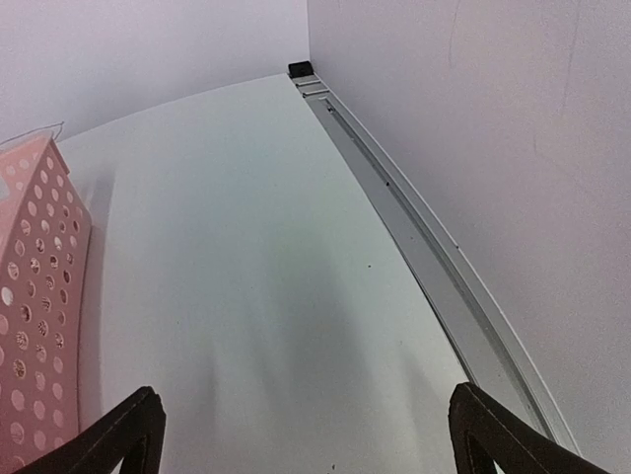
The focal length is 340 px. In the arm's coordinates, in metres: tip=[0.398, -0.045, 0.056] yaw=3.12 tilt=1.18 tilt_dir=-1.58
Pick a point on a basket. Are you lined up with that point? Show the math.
Basket: at (44, 217)
Where the gripper would land if it went straight down: (314, 436)
Offset right in the picture: about -0.156 m
Offset up in the picture: about 0.096 m
Picture right, in the arm's axes = (cos(yaw), sin(yaw)) = (cos(3.12), sin(3.12)) = (-1.000, 0.022)
Picture up, in the arm's axes = (-sin(yaw), cos(yaw)) = (-0.022, -1.000)
Move = offset right * picture right + offset up * picture up = -0.156 * (-1.000, 0.022) + 0.096 * (-0.022, -1.000) = (0.154, -0.099) m
Target = tip + move = (0.398, -0.045) + (0.154, -0.099) = (0.552, -0.144) m
Length of the move = sqrt(0.154^2 + (-0.099)^2) = 0.183 m
Lined up (within 0.02 m)? 0.183 >= 0.02, so no
